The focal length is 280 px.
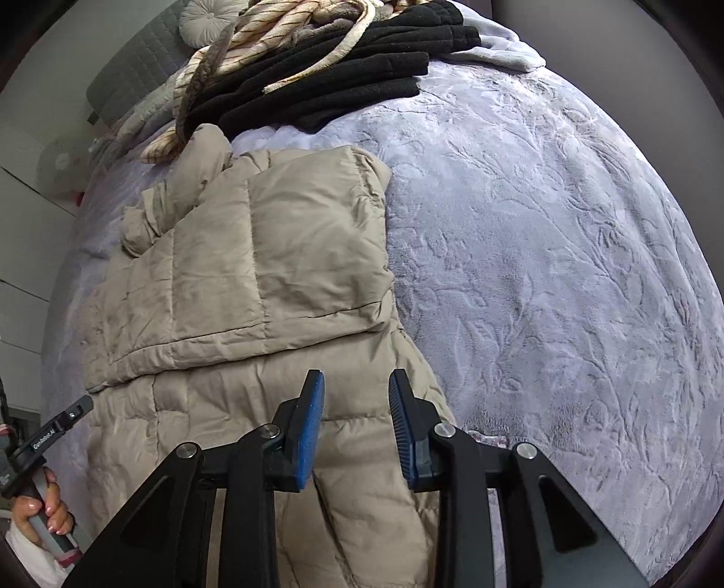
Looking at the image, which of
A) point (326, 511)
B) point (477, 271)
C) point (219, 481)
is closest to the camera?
point (219, 481)

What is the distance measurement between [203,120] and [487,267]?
0.429 meters

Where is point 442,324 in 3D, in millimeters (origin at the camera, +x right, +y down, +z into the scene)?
(60, 10, 184)

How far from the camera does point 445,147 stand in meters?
0.219

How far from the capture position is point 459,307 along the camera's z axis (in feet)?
0.600

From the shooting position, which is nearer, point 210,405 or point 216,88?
point 210,405

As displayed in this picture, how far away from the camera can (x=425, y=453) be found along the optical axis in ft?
0.227

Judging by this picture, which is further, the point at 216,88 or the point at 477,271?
the point at 216,88

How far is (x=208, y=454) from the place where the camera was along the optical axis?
0.066 meters

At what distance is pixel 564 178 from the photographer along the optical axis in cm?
17.5

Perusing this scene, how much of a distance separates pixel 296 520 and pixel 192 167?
0.350 m

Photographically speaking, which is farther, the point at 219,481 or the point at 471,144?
the point at 471,144

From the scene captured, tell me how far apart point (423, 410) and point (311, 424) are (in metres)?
0.037

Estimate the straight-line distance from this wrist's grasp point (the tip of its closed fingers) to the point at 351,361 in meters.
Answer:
0.031

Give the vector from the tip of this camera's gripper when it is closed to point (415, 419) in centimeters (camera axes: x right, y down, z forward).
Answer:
(1.8, -0.1, -4.7)

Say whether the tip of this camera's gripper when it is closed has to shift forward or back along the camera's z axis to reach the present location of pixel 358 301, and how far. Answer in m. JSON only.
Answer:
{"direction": "forward", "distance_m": 0.037}

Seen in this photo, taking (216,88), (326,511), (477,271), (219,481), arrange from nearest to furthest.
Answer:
(219,481) → (326,511) → (477,271) → (216,88)

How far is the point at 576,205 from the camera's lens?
0.550 feet

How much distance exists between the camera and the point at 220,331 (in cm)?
18.9

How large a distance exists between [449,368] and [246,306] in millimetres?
147

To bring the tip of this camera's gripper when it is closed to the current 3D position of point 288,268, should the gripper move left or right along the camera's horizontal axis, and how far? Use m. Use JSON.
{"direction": "left", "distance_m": 0.046}

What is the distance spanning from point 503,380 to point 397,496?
0.326 ft

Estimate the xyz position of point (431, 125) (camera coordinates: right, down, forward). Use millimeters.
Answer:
(78, -189, 232)

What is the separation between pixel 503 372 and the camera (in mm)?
162

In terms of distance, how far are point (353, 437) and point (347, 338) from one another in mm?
59

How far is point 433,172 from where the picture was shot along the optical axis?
0.215 metres

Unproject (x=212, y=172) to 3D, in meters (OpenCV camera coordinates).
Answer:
(-0.159, -0.154, 0.254)
